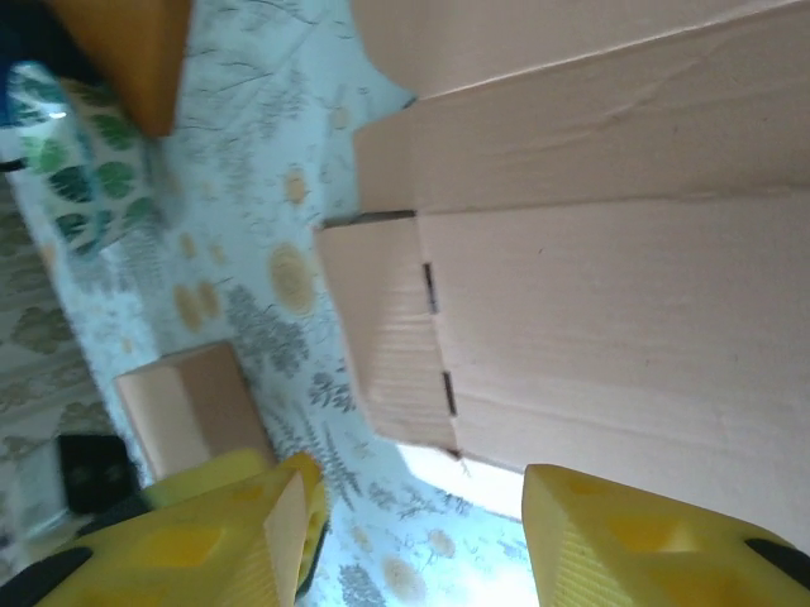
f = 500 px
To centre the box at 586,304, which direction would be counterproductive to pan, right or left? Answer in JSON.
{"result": "left"}
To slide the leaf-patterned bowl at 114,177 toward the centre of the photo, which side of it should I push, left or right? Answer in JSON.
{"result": "left"}
